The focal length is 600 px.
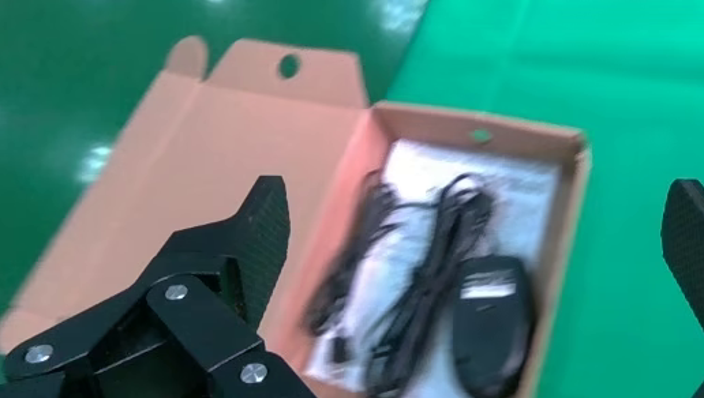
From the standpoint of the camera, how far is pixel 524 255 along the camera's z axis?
424 millimetres

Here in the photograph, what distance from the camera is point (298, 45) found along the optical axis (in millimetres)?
603

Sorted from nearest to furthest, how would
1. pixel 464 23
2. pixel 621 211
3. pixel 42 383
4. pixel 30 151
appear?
1. pixel 42 383
2. pixel 621 211
3. pixel 464 23
4. pixel 30 151

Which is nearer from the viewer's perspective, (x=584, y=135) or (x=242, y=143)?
(x=584, y=135)

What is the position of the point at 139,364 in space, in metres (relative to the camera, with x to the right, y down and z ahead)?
(-0.035, 0.028, 0.110)

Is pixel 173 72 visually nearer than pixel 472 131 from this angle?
No

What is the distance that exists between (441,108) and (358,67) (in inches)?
4.70

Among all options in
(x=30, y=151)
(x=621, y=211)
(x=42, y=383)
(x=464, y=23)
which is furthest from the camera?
(x=30, y=151)

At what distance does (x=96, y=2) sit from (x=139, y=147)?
293 millimetres

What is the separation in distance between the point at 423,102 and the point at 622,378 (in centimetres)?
27.3

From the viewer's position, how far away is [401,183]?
1.623 ft

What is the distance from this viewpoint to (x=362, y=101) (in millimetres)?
519

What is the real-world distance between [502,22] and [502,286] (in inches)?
9.78

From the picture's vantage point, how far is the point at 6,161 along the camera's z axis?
2.330 feet

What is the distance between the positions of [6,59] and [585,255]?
0.74 metres

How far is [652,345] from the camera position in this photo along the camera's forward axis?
365 mm

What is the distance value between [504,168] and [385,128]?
0.363ft

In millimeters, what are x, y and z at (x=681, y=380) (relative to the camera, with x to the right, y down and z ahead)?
(206, 115, 351)

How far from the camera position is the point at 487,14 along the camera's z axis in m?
0.52

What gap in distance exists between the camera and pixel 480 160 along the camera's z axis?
18.55 inches

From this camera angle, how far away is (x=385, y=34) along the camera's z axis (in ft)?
1.85

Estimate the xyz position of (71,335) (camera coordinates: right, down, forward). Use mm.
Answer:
(-46, 23, 108)
